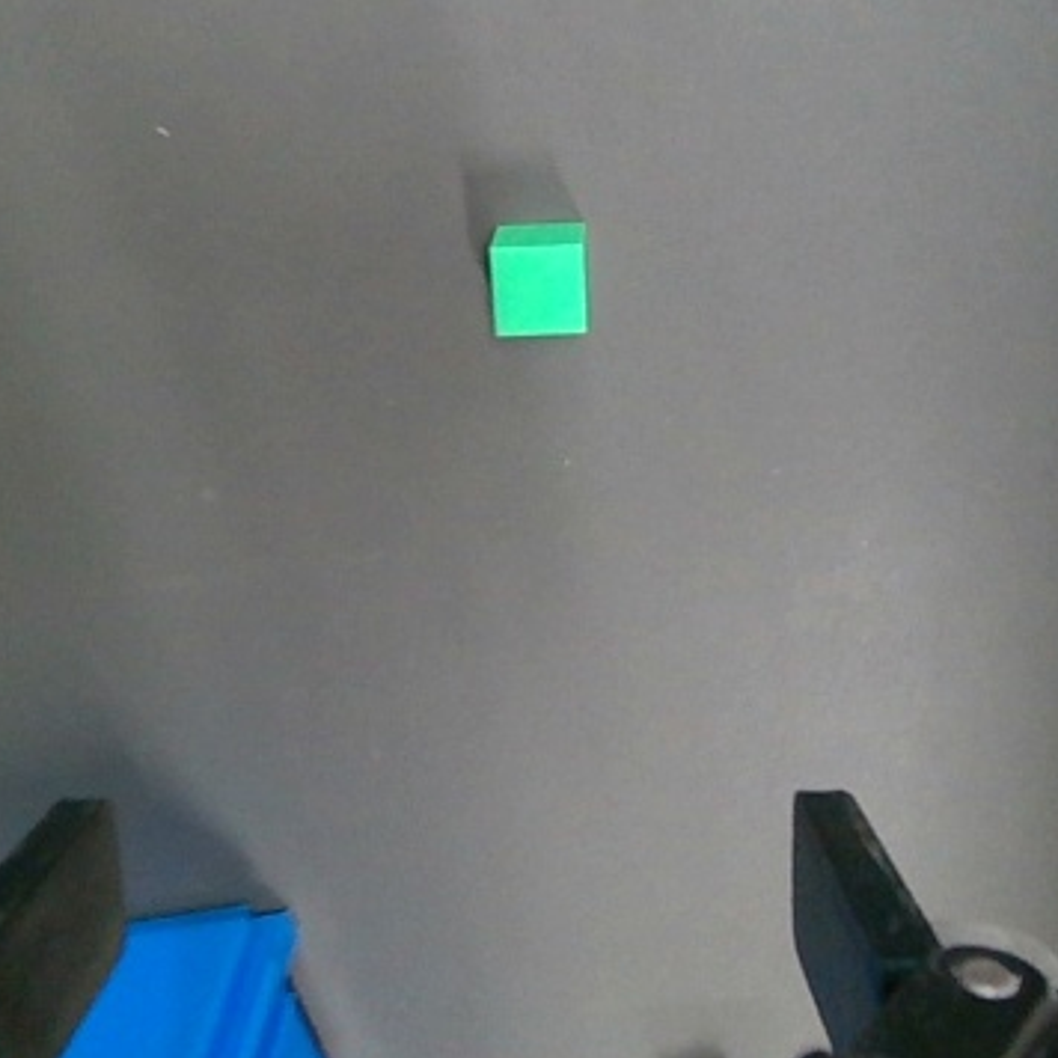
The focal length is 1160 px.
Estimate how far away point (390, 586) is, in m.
0.531
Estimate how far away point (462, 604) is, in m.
0.533
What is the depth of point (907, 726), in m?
0.546
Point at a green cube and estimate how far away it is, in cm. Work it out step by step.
Pixel: (539, 260)
Edges: (535, 225), (542, 335)
Span in the image = √((542 - 535)² + (335 - 225)²) = 110 px
Real span ≈ 4.2 cm
Depth = focal length × real span / span in the image = 1160 × 4.2 / 110 = 44.3 cm
